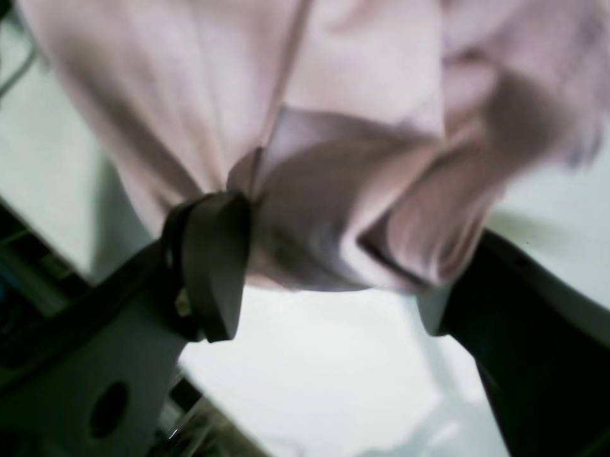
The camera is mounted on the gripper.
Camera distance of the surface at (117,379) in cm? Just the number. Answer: 6.6
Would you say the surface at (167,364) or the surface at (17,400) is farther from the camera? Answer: surface at (167,364)
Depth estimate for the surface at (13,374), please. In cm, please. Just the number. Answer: 5.1
